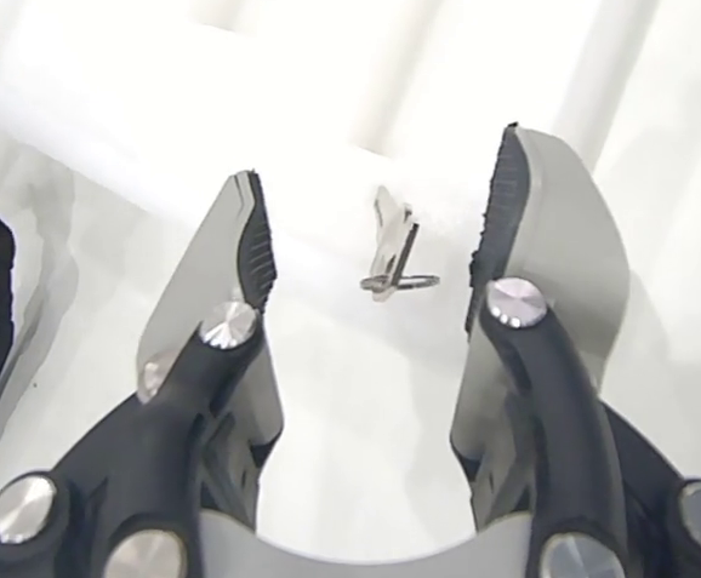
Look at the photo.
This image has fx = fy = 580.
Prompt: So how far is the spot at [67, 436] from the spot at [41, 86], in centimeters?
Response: 15.9 centimeters

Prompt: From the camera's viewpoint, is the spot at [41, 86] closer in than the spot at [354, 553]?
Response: Nope

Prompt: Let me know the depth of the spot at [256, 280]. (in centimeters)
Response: 10.5 centimeters

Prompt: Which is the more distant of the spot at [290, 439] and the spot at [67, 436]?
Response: The spot at [67, 436]

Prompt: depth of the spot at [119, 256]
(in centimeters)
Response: 27.6 centimeters

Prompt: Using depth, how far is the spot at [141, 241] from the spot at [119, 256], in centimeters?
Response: 1.5 centimeters

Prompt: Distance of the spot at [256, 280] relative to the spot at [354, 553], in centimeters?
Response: 13.9 centimeters

